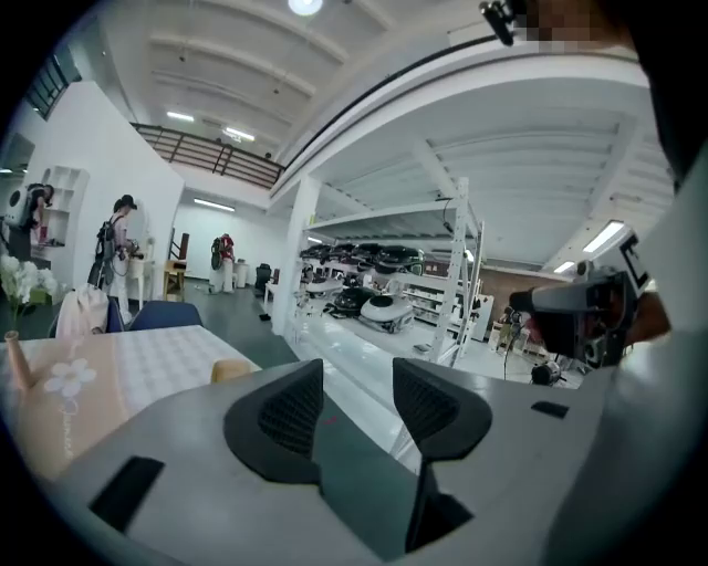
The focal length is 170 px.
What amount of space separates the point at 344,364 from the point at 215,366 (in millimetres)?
1045

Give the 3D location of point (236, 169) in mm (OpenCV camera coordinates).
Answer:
(-2869, -2660, 3009)

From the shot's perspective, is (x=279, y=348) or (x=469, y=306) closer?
(x=469, y=306)

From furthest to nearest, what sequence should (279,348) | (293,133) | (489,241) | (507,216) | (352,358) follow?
(293,133), (489,241), (507,216), (279,348), (352,358)

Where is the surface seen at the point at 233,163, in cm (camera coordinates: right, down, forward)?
(-291.2, -280.9, 292.0)

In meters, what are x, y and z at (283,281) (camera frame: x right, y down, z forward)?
(-0.993, 0.003, 2.157)

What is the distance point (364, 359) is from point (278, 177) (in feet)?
15.340

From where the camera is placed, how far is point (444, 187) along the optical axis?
71.04 inches

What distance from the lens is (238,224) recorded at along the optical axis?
4.155 metres

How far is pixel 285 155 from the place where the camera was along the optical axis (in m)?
4.732

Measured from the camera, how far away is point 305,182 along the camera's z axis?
203.5 cm

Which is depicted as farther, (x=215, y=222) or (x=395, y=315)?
(x=215, y=222)

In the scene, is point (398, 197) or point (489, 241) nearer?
point (398, 197)

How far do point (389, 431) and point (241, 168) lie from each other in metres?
5.352

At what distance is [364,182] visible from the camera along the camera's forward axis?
97.62 inches

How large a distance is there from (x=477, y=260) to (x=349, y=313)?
3.431 feet

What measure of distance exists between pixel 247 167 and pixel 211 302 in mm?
3239

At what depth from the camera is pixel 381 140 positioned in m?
1.244

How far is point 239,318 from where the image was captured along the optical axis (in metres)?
2.376

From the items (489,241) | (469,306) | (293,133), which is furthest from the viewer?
(293,133)

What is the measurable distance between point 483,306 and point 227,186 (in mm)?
7726

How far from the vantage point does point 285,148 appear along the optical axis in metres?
4.532

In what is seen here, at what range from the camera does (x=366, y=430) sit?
0.984 m
